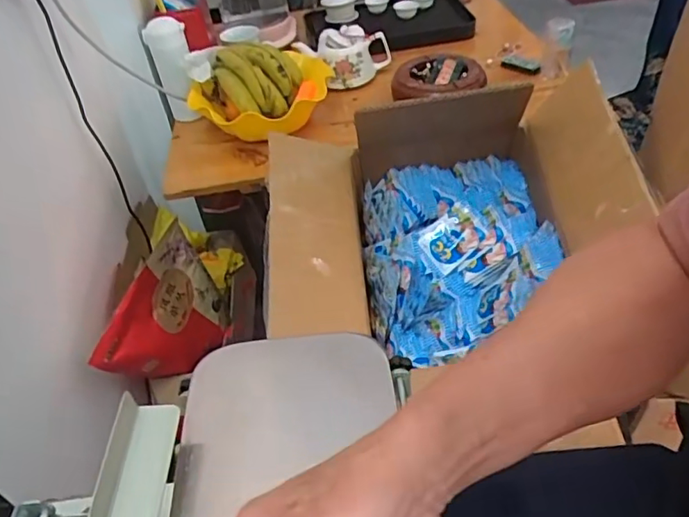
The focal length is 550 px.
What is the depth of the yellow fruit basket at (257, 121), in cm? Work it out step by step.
Endpoints: (196, 112), (329, 66)
Real size ≈ 23.8 cm
Size in the image = √((329 - 196)² + (112 - 66)²) = 141 px
Distance from the camera = focal length · real size / size in the image = 550 · 23.8 / 141 = 92.8 cm
